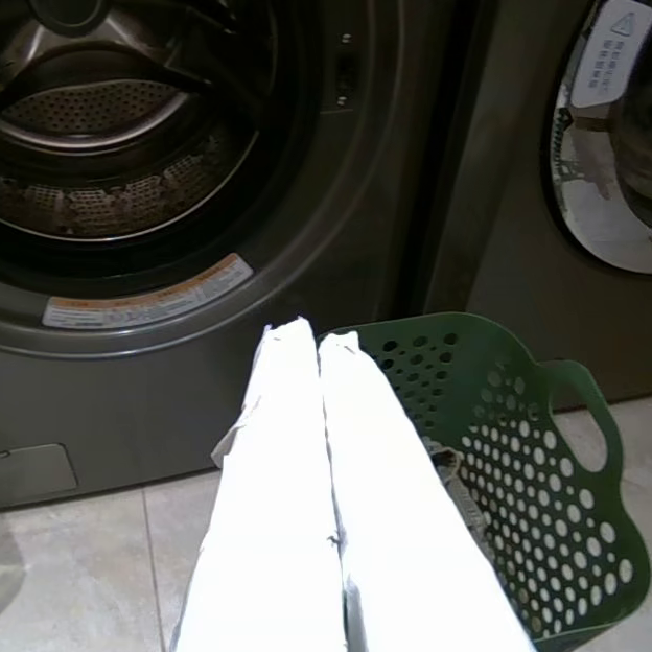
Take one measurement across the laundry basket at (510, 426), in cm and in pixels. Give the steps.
True span ≈ 38.3 cm
Opposite edges: (440, 313), (628, 615)
Span in the image = √((628 - 440)² + (615 - 313)²) = 356 px
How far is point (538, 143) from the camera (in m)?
0.720
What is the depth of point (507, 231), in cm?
80.7
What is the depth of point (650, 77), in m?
0.681
